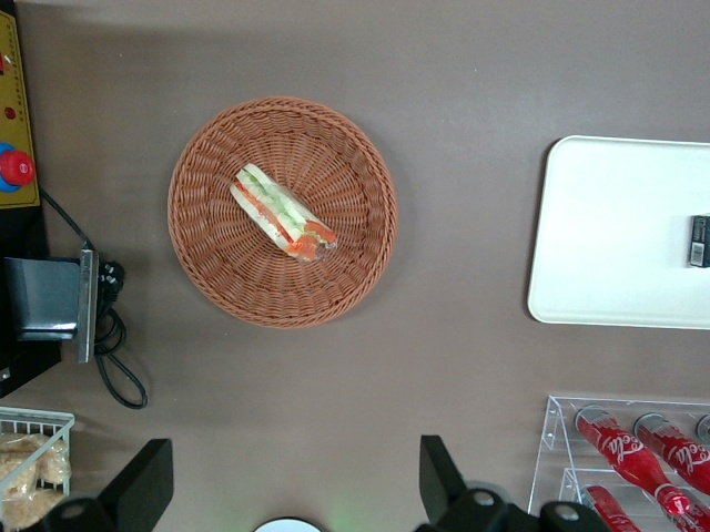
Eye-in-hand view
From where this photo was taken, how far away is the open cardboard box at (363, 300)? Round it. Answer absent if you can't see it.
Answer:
absent
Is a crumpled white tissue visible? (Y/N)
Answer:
N
